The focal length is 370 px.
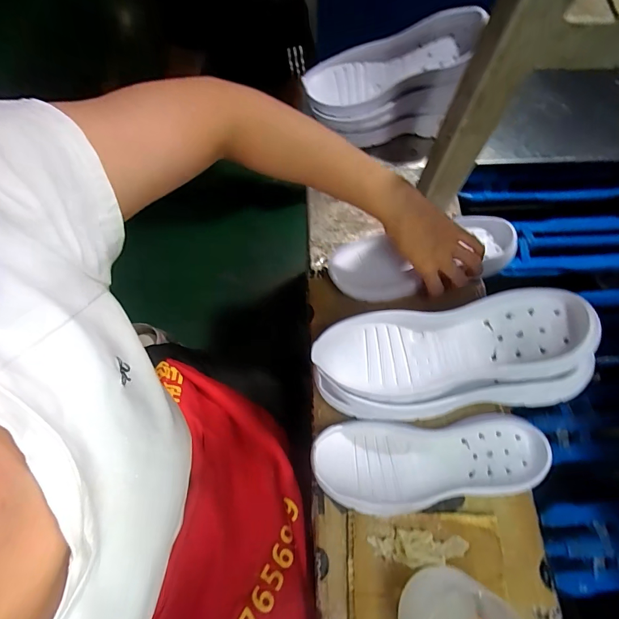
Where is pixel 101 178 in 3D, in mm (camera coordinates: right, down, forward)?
(-136, -85, 243)

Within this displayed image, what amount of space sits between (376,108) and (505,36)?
28.0 cm

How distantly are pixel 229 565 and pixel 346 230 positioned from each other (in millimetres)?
452

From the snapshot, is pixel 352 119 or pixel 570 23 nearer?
pixel 570 23

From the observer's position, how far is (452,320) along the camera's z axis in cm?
38.7

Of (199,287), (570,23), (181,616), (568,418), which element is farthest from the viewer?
(199,287)

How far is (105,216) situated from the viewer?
25.1 cm

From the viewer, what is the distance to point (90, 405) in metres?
0.221

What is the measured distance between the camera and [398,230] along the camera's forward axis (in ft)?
1.344

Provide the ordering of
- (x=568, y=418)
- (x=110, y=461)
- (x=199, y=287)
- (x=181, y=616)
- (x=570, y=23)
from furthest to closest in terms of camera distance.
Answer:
(x=199, y=287), (x=568, y=418), (x=181, y=616), (x=570, y=23), (x=110, y=461)

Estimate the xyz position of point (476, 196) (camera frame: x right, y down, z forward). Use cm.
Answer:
(28.4, -19.3, 63.5)

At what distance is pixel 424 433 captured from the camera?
1.398 ft

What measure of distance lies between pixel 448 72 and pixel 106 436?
57.3cm

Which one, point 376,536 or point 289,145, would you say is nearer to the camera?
point 289,145

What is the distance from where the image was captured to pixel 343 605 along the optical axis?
384mm

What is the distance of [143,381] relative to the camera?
260 mm

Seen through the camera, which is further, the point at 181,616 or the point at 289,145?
the point at 181,616

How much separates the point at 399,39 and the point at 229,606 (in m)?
0.754

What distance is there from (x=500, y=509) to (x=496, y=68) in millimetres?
437

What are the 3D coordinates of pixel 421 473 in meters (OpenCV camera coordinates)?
(0.127, 0.186, 0.424)

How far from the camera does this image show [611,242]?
24.02 inches

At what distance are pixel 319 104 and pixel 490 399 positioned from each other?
476mm

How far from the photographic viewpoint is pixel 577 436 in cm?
49.6
